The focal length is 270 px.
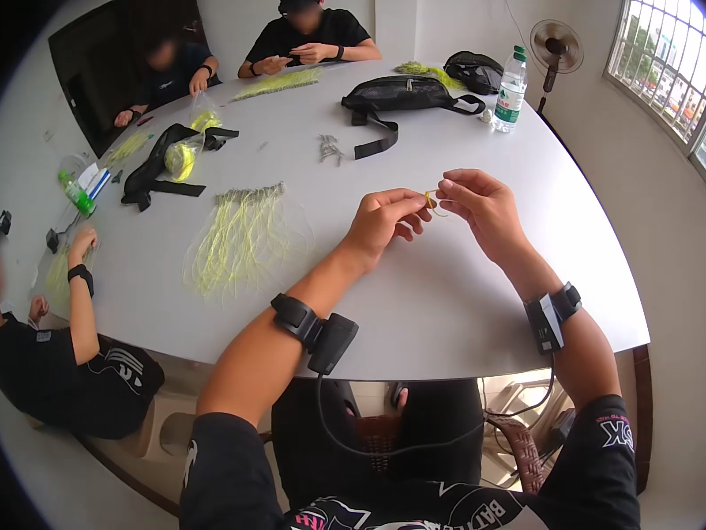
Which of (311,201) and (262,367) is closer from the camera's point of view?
(262,367)

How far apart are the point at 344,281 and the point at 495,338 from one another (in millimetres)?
214

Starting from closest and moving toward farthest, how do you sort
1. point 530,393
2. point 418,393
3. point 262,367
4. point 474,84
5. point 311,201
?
point 262,367
point 311,201
point 418,393
point 474,84
point 530,393

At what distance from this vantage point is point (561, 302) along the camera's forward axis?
0.246m

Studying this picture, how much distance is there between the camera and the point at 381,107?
575mm

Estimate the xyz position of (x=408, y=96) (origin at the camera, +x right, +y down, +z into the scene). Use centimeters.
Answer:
(12.8, -42.2, 57.2)

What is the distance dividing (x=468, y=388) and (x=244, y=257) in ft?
1.600

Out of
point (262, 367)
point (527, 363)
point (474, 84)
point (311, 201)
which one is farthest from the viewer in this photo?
point (474, 84)

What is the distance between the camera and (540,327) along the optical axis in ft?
0.788

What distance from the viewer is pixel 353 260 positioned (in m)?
0.326

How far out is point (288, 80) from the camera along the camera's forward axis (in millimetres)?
824

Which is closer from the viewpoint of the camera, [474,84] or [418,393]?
[418,393]

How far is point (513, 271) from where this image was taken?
0.305m

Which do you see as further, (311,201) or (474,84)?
(474,84)

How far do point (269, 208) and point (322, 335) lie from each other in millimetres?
274

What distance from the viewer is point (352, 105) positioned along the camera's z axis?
1.920 ft

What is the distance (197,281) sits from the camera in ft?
1.301

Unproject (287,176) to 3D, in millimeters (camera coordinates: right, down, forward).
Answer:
(-130, -172, 498)

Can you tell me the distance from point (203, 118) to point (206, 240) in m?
0.466

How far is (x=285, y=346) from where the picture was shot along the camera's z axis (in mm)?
279

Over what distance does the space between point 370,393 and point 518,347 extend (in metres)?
0.752

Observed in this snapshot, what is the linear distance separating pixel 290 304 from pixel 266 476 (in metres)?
0.196

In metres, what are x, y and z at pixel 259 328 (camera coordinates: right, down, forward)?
(-0.103, 0.068, 0.278)
